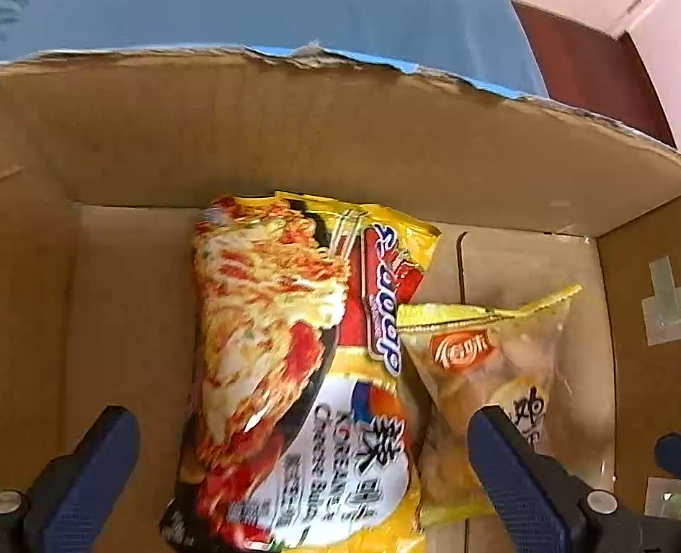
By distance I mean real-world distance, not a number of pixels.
Question: Find the distance between point x=381, y=497 and point x=427, y=173.
Answer: The straight-line distance between point x=381, y=497 and point x=427, y=173 is 13.6 cm.

Question: How much further away from here is point x=531, y=15 than point x=54, y=389?
Answer: The distance from the camera to point x=531, y=15 exceeds that to point x=54, y=389 by 130.5 cm.

Question: What distance is point x=381, y=497 from the camera at?
Answer: Point x=381, y=497 is at a depth of 16.8 cm.

Question: Roughly how much farther back than point x=536, y=99 is point x=601, y=212?
Answer: Seen from the camera, point x=601, y=212 lies further off than point x=536, y=99 by about 8.2 cm.

